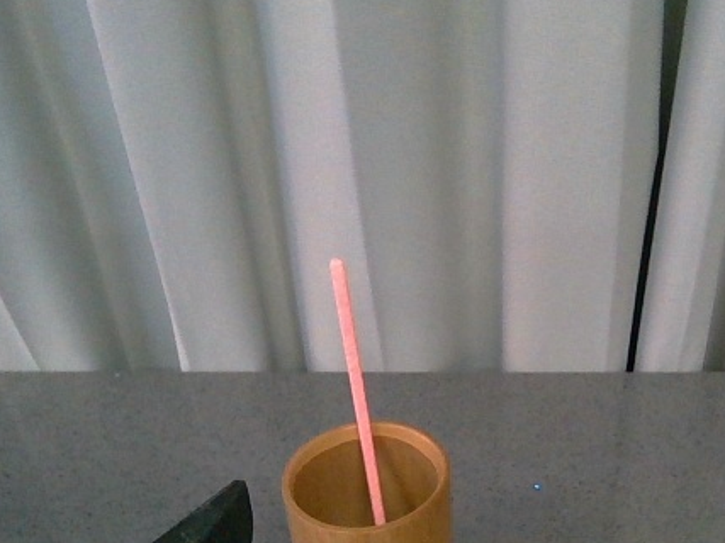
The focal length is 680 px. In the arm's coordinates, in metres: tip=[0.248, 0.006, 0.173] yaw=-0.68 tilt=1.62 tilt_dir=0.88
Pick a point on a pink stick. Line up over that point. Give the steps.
Pink stick: pixel (342, 289)
Going straight down, the gripper lands: below the picture
Offset right in the picture ≈ -0.071 m
Offset up in the picture ≈ 0.246 m
Picture right, in the arm's axes = (cos(yaw), sin(yaw)) = (cos(-0.68), sin(-0.68)) = (0.778, -0.629)
Picture up, in the arm's axes = (-sin(yaw), cos(yaw)) = (0.629, 0.778)
Move = offset right · picture right + offset up · picture up = -0.071 · (0.778, -0.629) + 0.246 · (0.629, 0.778) = (0.099, 0.236) m
New position = tip + move = (0.248, 0.006) + (0.099, 0.236) = (0.347, 0.242) m
Distance to move = √(0.099² + 0.236²) = 0.256 m
Lined up before the move (within 0.02 m)? 0.256 ≥ 0.02, so no
